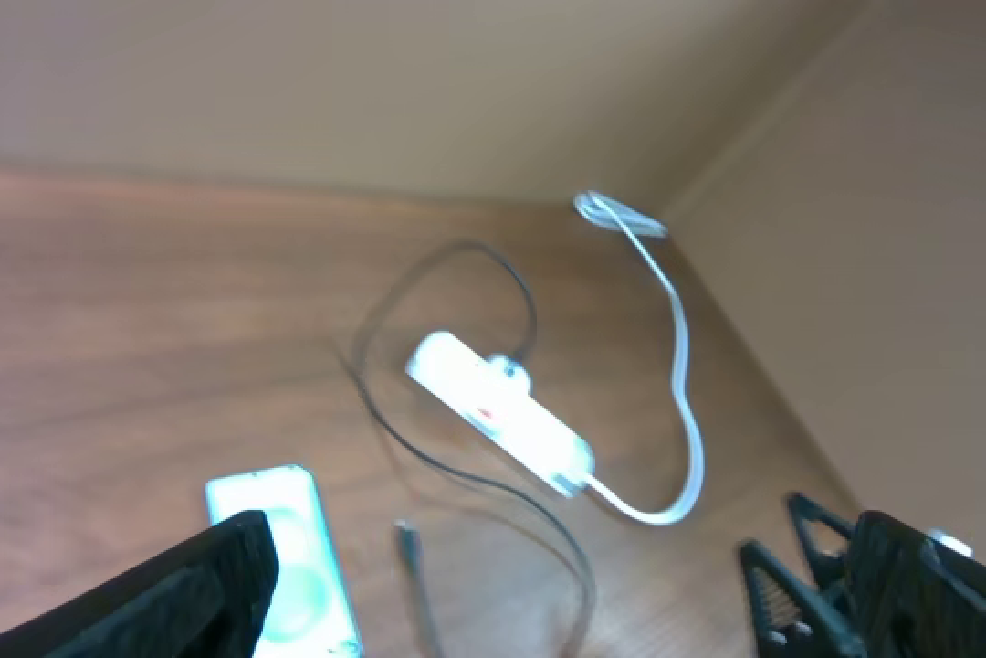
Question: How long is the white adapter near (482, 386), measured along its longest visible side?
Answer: 212 mm

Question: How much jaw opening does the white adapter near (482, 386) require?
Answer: 68 mm

